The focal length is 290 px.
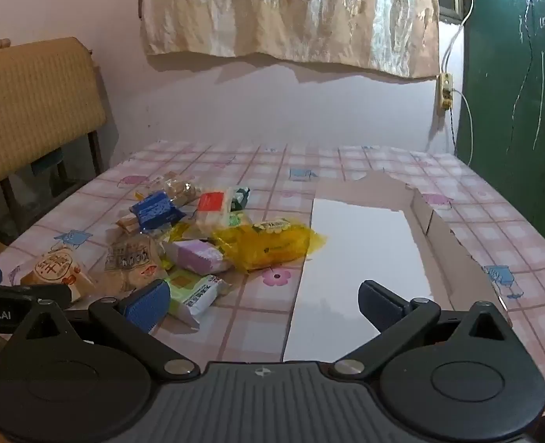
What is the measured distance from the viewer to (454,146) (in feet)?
3.56

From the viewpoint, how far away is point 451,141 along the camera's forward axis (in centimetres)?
108.2

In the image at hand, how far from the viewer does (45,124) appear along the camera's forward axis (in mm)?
734

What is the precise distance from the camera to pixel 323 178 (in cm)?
53.7

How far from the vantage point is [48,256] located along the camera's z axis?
0.26 m

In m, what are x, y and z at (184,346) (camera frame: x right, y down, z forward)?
(-0.078, 0.113, 0.233)

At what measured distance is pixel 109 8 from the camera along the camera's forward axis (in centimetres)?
88.3

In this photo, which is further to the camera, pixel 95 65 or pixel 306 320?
pixel 95 65

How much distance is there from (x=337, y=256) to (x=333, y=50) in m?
0.91

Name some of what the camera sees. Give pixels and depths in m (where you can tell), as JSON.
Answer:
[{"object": "snack packets", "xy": [189, 238]}, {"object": "checked tablecloth", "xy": [360, 159], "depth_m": 0.624}, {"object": "shallow cardboard tray", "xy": [360, 246], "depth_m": 0.361}]

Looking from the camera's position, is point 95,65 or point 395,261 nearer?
point 395,261

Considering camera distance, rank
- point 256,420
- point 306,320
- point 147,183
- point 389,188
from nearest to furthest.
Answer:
point 256,420 < point 306,320 < point 389,188 < point 147,183

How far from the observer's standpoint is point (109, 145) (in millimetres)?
1244

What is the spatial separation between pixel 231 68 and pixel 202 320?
1.06 metres

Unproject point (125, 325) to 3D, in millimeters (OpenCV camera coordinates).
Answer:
(-41, 30, 70)

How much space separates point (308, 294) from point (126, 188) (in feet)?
1.31

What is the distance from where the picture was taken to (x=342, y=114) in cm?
109.6

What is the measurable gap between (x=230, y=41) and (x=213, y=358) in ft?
3.64
